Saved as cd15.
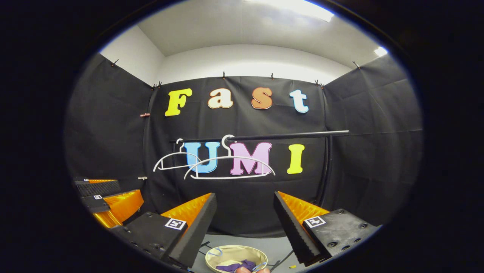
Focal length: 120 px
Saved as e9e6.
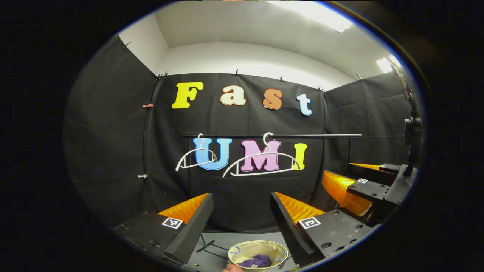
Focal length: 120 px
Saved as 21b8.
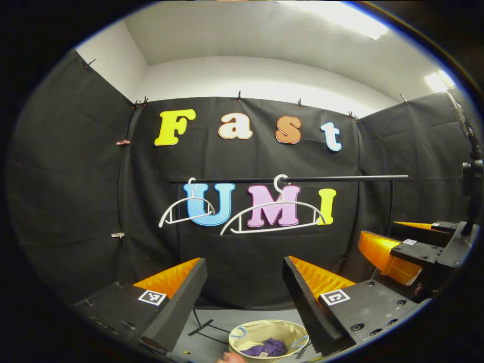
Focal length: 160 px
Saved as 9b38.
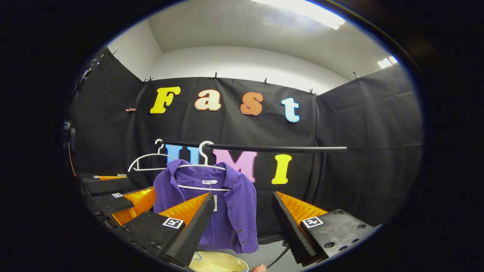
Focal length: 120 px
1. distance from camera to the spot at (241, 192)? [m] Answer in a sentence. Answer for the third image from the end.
The spot at (241, 192) has a depth from the camera of 1.015 metres.
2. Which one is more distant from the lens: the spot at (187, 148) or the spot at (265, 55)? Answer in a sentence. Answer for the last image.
Looking at the spot at (187, 148) and the spot at (265, 55), the one further back is the spot at (265, 55).
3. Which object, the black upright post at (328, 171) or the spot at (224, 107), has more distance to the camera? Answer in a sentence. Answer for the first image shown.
Seen from the camera, of the black upright post at (328, 171) and the spot at (224, 107) the further one is the spot at (224, 107).
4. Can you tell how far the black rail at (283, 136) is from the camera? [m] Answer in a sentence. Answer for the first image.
Looking through the camera, the black rail at (283, 136) is about 0.359 metres away.
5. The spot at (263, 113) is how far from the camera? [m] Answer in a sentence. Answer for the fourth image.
The spot at (263, 113) has a depth from the camera of 1.011 metres.
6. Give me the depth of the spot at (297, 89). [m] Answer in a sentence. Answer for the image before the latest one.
Along the camera's viewing axis, the spot at (297, 89) is 1.454 metres out.
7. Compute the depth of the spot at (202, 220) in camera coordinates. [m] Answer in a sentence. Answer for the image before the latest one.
The z-distance from the camera to the spot at (202, 220) is 1.002 metres.
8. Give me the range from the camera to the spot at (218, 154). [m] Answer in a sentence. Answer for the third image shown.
Looking through the camera, the spot at (218, 154) is about 1.052 metres away.
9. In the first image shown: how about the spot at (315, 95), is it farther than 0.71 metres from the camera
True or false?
true
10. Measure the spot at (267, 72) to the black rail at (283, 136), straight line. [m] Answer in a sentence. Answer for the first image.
The spot at (267, 72) and the black rail at (283, 136) sit about 1.202 metres from each other.
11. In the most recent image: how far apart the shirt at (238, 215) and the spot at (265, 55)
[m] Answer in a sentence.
The Euclidean distance from the shirt at (238, 215) to the spot at (265, 55) measures 2.028 metres.
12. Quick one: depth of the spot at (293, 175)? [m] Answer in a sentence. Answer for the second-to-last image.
The range from the camera to the spot at (293, 175) is 1.089 metres.
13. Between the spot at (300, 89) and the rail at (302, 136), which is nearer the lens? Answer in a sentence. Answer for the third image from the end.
In the depth comparison of the rail at (302, 136) and the spot at (300, 89), the closer one is the rail at (302, 136).
